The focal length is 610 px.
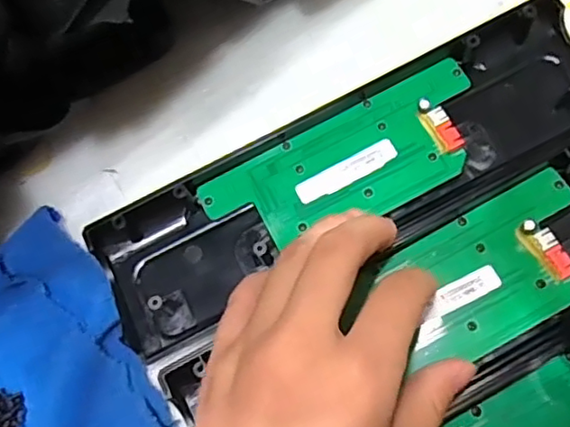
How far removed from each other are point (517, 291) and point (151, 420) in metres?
0.163

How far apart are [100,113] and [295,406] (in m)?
0.199

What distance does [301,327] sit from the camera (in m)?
0.194

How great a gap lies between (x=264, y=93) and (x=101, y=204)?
3.92 inches

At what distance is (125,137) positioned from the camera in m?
0.315

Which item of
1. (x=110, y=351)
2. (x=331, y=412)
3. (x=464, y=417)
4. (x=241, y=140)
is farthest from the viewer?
(x=241, y=140)

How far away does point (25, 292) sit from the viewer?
0.285m

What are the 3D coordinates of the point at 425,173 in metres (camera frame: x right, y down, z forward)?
(0.064, -0.018, 0.277)

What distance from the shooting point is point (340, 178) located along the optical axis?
0.922 ft

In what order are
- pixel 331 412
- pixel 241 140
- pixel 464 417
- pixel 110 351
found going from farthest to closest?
pixel 241 140 → pixel 110 351 → pixel 464 417 → pixel 331 412

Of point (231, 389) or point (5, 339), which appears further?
point (5, 339)

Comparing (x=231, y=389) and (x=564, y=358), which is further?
(x=564, y=358)

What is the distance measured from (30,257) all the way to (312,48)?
0.173 meters

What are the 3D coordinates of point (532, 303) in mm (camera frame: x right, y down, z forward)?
(102, 37, 250)

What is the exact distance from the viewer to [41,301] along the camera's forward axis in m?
0.285

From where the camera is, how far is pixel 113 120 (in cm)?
31.6

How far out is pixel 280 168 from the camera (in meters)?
0.287

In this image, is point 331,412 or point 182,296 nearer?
point 331,412

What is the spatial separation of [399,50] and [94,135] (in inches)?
6.42

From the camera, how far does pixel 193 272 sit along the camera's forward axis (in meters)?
0.287

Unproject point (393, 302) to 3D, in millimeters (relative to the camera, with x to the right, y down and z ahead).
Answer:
(37, 30, 207)

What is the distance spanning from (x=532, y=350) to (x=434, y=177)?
8.5cm

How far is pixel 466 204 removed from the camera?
27.1 cm
